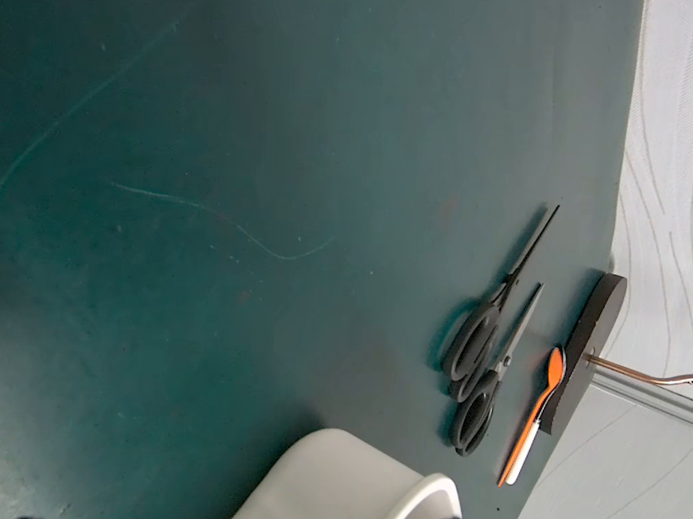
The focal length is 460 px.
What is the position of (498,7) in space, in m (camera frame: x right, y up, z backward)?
(0.073, 0.121, -0.267)

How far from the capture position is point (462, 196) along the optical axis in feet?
0.98

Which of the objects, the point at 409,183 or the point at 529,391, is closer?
the point at 409,183

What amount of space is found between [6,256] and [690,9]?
55.3 centimetres

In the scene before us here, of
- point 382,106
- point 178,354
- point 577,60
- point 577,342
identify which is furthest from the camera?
point 577,342

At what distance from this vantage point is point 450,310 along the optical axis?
33.5 centimetres

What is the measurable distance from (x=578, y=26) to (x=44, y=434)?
1.288ft

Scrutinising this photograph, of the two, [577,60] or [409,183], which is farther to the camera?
[577,60]

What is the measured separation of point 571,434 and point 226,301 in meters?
0.92

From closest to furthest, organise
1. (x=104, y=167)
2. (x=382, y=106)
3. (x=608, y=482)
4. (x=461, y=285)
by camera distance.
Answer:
1. (x=104, y=167)
2. (x=382, y=106)
3. (x=461, y=285)
4. (x=608, y=482)

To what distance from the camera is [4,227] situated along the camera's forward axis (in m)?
0.10

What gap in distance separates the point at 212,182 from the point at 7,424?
3.67 inches

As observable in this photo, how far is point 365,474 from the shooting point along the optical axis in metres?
0.20

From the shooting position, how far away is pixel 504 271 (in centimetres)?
39.5

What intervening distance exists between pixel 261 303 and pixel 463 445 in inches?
12.16

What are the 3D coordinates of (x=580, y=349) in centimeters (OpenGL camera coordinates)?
(27.9, -10.8, -64.1)

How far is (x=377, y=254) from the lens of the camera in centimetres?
24.3

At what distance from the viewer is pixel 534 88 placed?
33.6cm

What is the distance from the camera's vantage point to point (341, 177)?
0.20 meters

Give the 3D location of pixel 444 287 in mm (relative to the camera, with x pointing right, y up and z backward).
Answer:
(59, -18, -316)

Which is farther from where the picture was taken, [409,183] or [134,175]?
[409,183]

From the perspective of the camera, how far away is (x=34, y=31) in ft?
0.32

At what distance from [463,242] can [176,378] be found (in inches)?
8.48
